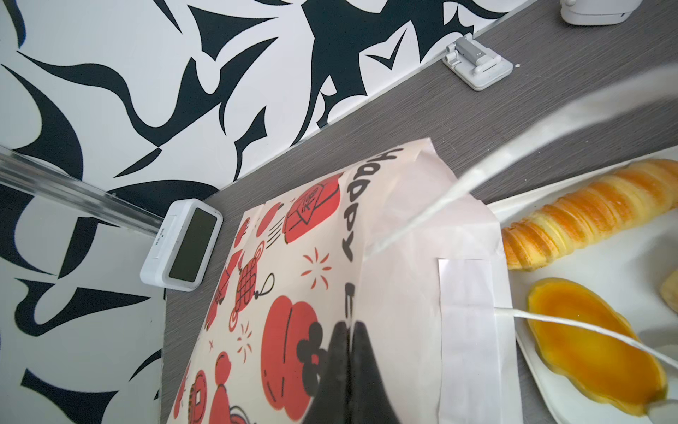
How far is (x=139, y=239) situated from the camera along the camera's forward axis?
1.618ft

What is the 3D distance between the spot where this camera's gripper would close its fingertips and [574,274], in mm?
287

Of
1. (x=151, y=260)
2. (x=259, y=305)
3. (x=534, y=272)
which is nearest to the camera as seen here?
(x=259, y=305)

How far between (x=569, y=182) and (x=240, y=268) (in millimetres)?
373

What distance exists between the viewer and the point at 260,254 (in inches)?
6.92

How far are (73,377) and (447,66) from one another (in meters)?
0.736

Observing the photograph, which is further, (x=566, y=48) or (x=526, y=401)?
(x=566, y=48)

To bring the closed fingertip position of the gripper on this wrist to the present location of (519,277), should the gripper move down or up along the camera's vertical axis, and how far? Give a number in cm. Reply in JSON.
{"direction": "down", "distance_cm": 2.7}

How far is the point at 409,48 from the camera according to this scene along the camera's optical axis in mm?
459

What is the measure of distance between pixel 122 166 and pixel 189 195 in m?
0.120

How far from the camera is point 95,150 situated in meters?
0.389

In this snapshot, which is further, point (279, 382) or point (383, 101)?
point (383, 101)

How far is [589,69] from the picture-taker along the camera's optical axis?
0.346m

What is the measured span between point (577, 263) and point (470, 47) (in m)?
0.348

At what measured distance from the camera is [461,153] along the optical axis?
35.5 centimetres

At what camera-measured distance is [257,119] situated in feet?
1.482

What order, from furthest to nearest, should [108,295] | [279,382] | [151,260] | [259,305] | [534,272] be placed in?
[108,295], [151,260], [534,272], [259,305], [279,382]

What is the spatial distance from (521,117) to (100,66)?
1.950 ft

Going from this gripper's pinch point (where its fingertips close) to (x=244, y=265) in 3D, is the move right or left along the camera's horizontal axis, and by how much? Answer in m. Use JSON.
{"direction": "left", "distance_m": 0.080}

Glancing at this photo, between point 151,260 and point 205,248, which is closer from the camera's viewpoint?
point 151,260

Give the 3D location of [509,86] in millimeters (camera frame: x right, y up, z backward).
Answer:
(258, 174, -378)

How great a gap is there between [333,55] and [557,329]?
1.514 ft

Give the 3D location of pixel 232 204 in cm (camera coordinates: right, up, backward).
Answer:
(-22.7, -0.2, -46.8)

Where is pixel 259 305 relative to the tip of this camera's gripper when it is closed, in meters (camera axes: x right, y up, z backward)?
(-0.054, -0.009, -0.053)

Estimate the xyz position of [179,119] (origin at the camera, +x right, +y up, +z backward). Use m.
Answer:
(-0.287, 0.133, -0.403)

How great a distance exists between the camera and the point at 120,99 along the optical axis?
352 millimetres

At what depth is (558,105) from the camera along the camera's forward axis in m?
0.337
